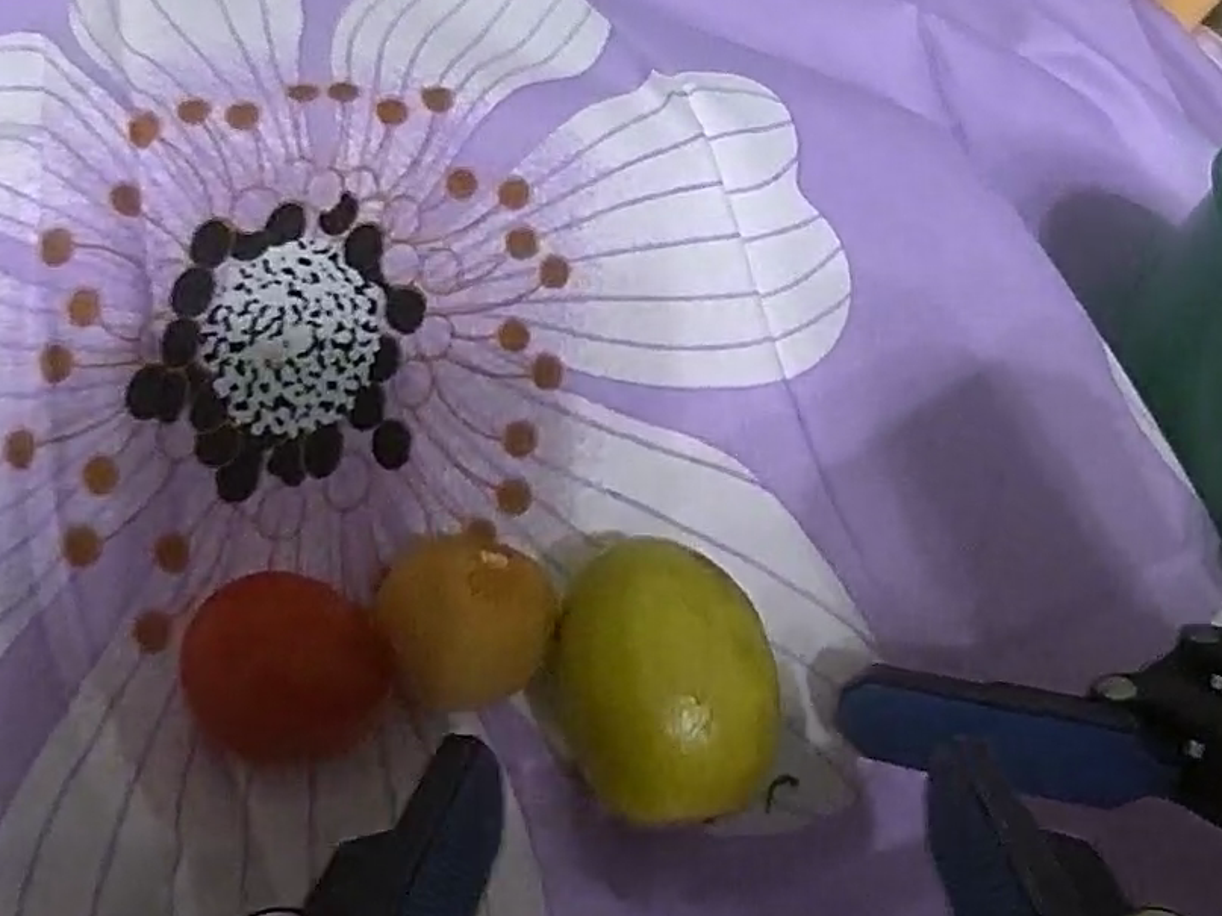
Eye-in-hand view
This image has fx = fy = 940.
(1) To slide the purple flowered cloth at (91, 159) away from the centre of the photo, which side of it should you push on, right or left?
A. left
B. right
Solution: B
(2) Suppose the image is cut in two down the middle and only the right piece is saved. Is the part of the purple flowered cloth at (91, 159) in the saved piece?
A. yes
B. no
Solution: B
